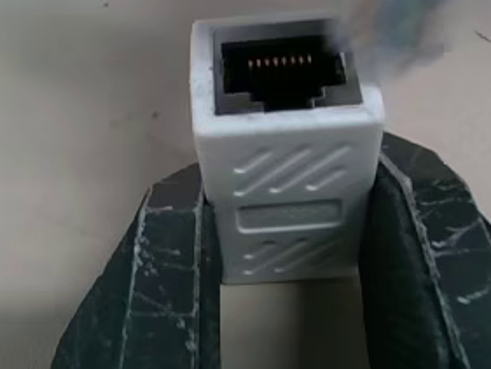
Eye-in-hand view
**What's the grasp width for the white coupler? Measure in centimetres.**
2 cm.

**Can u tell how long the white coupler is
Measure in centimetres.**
4 cm.

